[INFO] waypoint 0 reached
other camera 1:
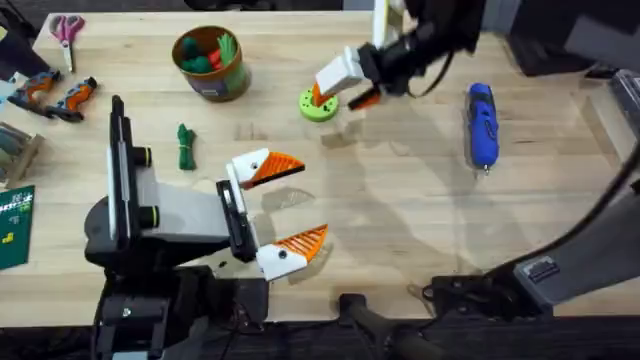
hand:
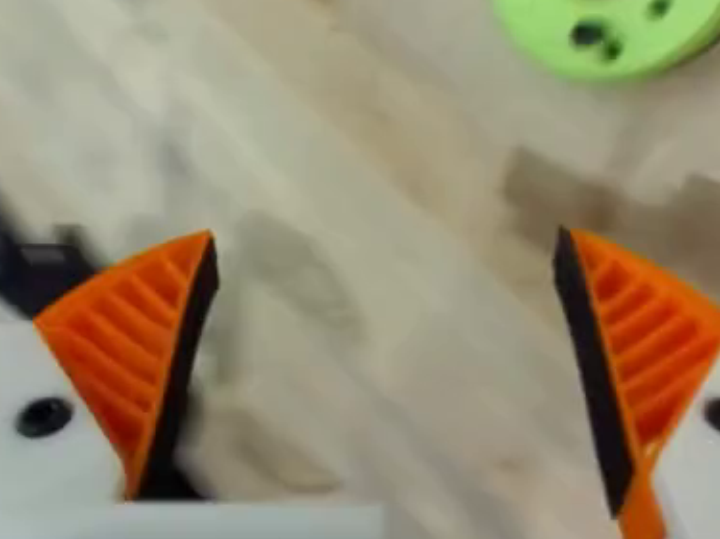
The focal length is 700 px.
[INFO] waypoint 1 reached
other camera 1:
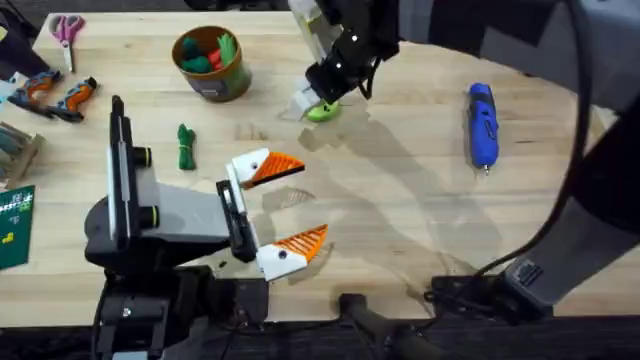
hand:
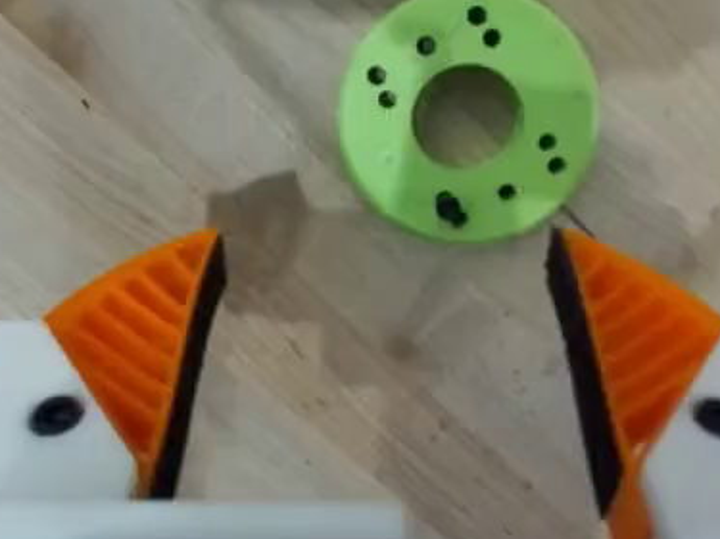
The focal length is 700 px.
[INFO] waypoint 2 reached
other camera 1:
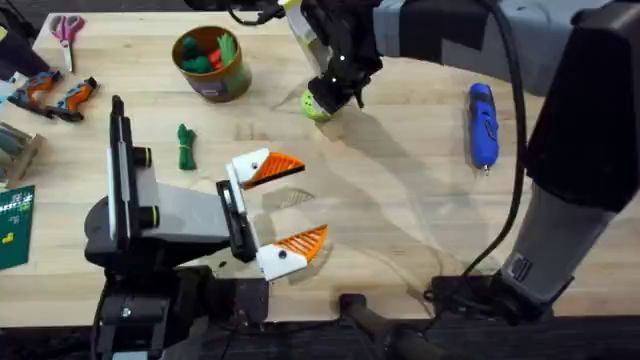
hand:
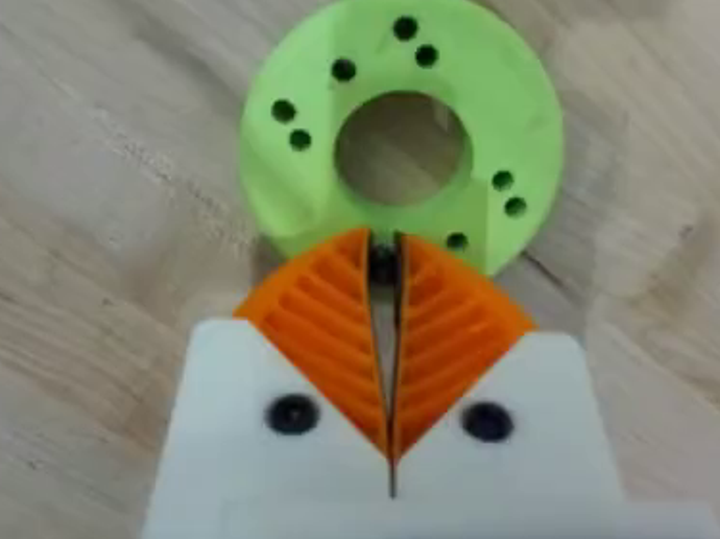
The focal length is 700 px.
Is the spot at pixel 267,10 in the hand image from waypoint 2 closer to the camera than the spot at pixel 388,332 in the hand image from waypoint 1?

Yep

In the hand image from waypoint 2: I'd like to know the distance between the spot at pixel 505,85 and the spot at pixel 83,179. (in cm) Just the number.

12.8

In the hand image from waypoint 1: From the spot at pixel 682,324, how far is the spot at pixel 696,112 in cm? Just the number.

15.1

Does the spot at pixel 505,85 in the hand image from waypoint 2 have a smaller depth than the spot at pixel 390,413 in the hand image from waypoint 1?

Yep

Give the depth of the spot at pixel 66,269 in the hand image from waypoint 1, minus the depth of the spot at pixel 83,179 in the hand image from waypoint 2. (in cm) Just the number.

7.4

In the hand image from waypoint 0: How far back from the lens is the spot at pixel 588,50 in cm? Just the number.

23.6

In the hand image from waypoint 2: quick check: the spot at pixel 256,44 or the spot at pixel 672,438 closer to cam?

spot at pixel 256,44

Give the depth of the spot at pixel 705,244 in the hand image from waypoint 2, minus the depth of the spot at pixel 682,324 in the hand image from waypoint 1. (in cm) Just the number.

9.0

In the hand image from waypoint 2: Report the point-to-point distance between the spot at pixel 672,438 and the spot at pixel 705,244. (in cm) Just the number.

7.3

